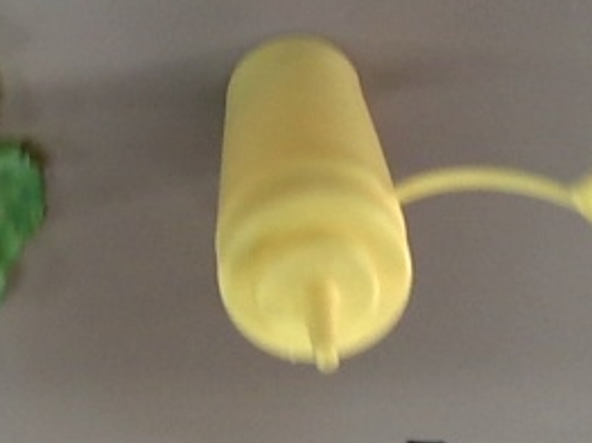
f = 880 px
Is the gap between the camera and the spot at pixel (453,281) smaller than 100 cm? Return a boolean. True
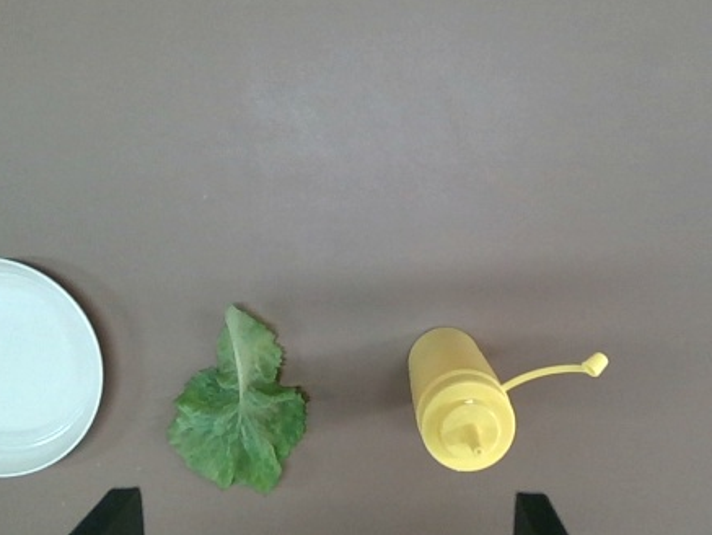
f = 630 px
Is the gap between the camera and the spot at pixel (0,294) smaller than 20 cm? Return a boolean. False
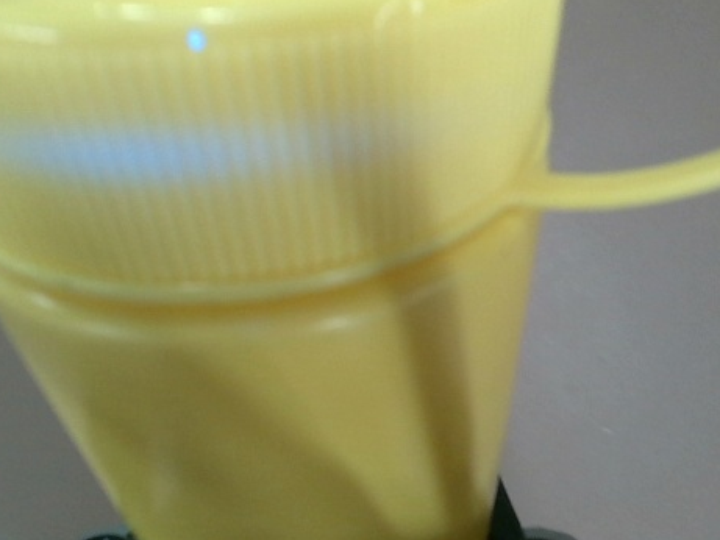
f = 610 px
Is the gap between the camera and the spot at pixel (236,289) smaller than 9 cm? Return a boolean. False
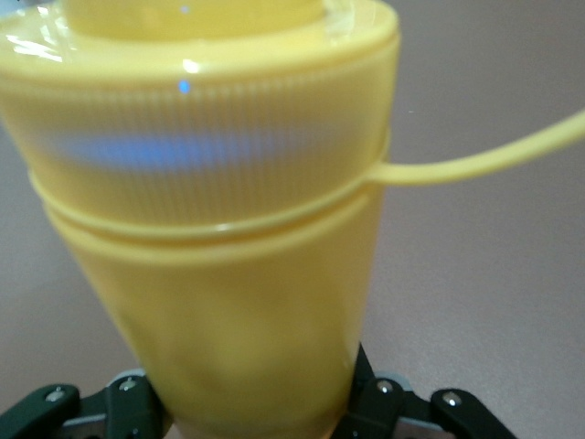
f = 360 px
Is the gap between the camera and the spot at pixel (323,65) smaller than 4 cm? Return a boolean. False
